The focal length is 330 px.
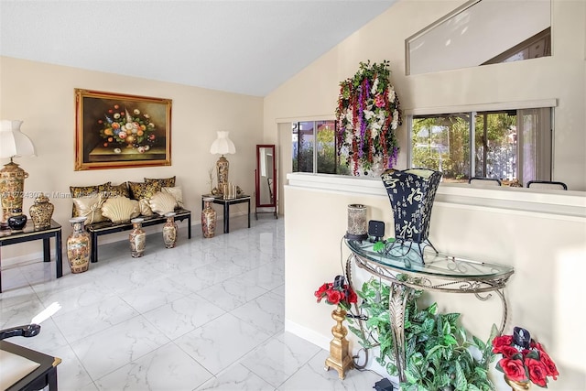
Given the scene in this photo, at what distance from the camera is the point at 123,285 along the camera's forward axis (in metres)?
3.63

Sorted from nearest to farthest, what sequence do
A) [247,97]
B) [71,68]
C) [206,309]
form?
1. [206,309]
2. [71,68]
3. [247,97]

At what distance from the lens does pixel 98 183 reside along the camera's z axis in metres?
5.04

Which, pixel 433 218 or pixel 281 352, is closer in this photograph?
pixel 433 218

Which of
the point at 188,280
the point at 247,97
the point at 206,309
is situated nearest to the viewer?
the point at 206,309

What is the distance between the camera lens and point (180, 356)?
7.75 ft

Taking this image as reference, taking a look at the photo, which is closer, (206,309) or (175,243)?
(206,309)

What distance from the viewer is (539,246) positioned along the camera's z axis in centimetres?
151

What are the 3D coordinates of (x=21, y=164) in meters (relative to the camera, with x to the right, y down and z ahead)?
(-3.52, -0.40, 4.27)

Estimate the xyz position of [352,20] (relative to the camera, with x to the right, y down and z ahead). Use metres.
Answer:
(0.97, -2.86, 5.39)

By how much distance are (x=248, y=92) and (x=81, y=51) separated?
10.8 feet

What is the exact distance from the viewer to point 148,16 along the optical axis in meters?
3.97

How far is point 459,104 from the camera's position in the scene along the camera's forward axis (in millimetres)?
4930

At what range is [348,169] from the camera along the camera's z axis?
650cm

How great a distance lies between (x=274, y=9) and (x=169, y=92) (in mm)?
2446

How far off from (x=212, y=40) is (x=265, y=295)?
3689mm

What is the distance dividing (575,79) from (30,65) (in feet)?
22.8

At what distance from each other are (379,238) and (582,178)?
12.7ft

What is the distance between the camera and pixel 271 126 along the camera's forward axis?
7.51 metres

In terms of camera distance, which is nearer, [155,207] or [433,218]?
[433,218]

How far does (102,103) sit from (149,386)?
4.38 metres

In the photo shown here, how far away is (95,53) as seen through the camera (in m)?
4.42

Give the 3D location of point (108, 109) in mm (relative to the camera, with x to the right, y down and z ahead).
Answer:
(-2830, -1320, 5059)
